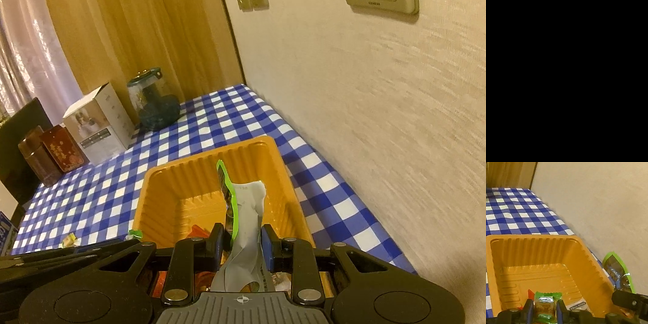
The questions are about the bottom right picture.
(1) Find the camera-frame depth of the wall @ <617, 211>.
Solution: approx. 399 mm
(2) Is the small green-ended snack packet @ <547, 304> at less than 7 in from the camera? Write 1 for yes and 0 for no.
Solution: 1
